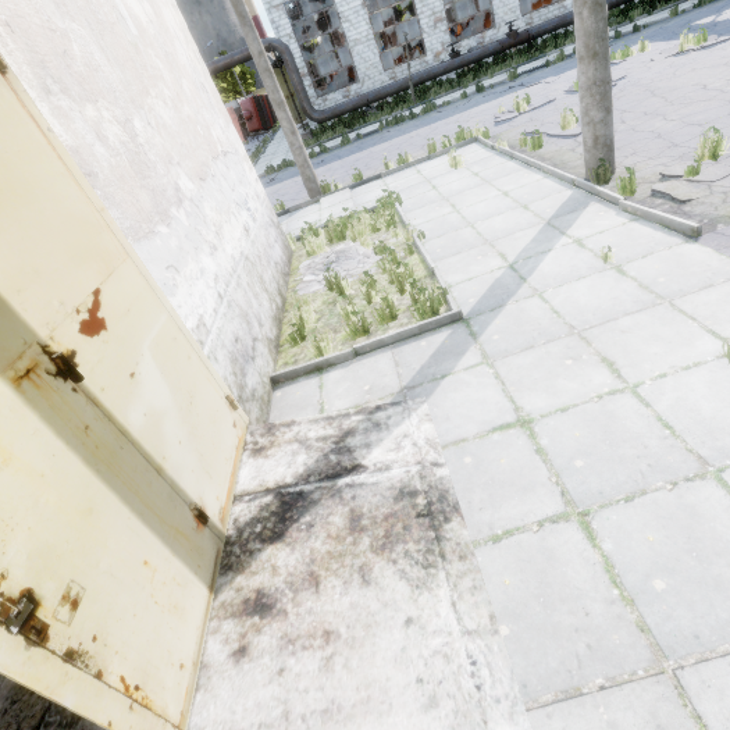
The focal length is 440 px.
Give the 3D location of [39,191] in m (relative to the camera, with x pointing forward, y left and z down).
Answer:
(2.94, 2.13, -1.15)

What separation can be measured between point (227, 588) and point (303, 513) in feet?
2.53

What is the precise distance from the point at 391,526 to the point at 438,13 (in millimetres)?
31717

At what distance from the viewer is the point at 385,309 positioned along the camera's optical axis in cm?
622

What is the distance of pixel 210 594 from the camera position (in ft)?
11.0

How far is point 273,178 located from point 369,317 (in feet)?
50.9

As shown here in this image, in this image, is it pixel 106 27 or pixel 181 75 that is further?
pixel 181 75

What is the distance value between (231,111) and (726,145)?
138 feet

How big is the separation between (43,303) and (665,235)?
6.71 metres

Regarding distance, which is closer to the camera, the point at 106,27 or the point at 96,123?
the point at 96,123

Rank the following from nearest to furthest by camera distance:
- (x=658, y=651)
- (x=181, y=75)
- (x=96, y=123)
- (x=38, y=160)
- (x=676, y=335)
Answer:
(x=658, y=651) < (x=38, y=160) < (x=96, y=123) < (x=676, y=335) < (x=181, y=75)

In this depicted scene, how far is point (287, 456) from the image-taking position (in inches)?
174

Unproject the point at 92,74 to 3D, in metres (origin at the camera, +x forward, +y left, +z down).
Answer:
(4.09, 2.54, -2.72)

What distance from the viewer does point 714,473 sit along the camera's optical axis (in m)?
3.16

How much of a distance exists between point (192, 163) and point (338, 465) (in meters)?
4.48

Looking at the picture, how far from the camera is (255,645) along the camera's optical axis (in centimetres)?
307

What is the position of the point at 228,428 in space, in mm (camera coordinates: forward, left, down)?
(4429, 1319, 609)

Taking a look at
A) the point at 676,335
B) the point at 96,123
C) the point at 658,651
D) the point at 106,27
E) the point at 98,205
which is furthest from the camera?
the point at 106,27

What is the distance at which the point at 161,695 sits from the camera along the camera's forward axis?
2.65 metres

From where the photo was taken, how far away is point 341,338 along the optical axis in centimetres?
648

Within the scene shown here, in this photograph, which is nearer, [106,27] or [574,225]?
[106,27]

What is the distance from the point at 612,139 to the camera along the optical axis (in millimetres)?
7363

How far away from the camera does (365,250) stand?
8.56m
